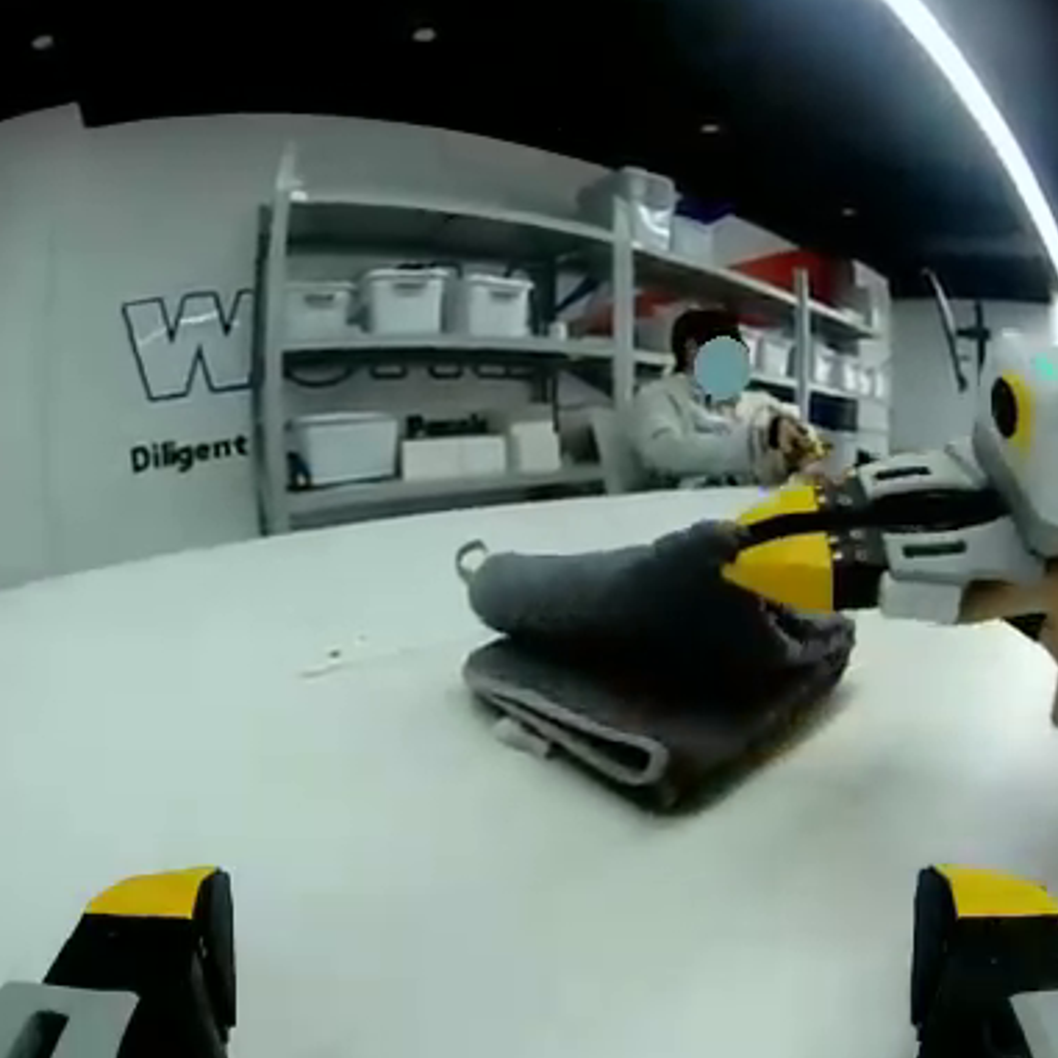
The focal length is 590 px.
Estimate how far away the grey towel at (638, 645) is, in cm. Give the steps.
Actual size ~ 12.1 cm
Opposite edges: (558, 746), (732, 529)
Size in the image = sqrt((732 - 558)**2 + (746 - 529)**2) = 278 px
Depth = focal length * actual size / size in the image = 590 * 12.1 / 278 = 25.7 cm
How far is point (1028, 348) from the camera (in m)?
0.151
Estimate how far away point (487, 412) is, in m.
2.837
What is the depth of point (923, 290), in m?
4.713
